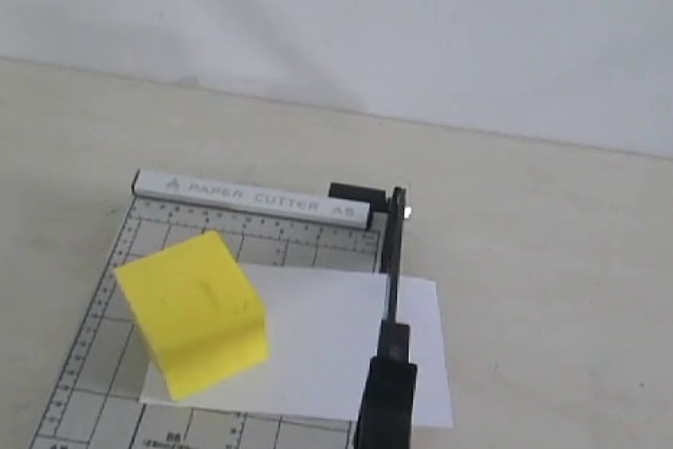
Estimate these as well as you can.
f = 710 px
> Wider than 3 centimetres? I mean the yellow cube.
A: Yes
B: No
A: Yes
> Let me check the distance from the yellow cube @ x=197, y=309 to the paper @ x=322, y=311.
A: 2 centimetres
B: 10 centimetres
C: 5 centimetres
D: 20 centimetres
B: 10 centimetres
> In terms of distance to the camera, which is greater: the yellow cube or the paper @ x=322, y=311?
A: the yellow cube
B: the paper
B: the paper
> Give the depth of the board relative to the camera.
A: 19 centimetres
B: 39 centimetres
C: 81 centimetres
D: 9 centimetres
B: 39 centimetres
